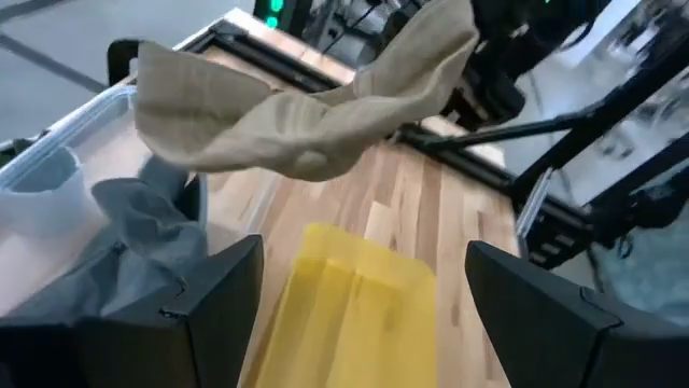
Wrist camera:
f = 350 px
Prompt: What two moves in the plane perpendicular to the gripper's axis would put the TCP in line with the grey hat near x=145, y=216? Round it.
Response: left: 6 in / down: 2 in

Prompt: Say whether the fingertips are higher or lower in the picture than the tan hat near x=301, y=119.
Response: lower

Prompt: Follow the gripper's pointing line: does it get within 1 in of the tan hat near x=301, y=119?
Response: no

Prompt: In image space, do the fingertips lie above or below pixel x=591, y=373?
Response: above

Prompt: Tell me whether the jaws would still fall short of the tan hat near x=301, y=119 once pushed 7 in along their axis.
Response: no

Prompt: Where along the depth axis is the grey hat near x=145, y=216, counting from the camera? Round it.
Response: 10 in

